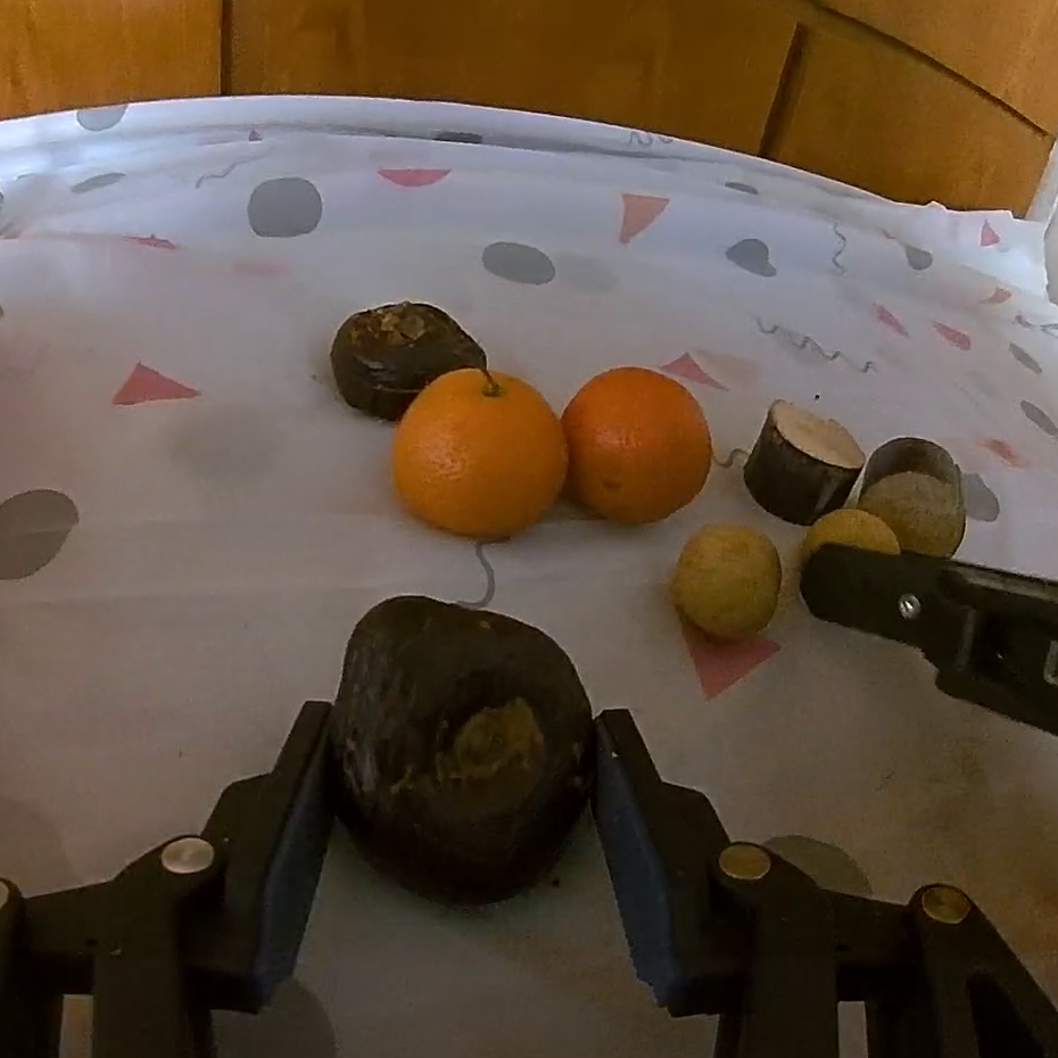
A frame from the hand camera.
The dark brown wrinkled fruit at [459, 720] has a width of 1.7 in.
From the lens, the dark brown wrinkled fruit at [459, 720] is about 4.0 in away.
